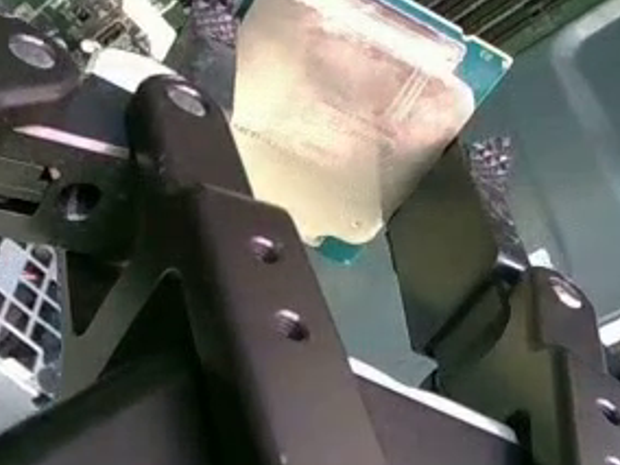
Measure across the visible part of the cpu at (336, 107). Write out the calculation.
True size ≈ 4.0 cm
Endpoints: (236, 49), (433, 163)
Size in pixels = sqrt((433 - 236)^2 + (163 - 49)^2) = 228 px
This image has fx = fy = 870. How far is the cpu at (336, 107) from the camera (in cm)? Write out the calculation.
Depth = focal length * true size / size in pixels = 870 * 4.0 / 228 = 15.3 cm
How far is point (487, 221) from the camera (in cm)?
13.3
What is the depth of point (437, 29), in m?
0.142
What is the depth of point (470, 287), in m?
0.130
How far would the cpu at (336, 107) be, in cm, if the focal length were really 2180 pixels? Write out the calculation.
Depth = focal length * true size / size in pixels = 2180 * 4.0 / 228 = 38.2 cm
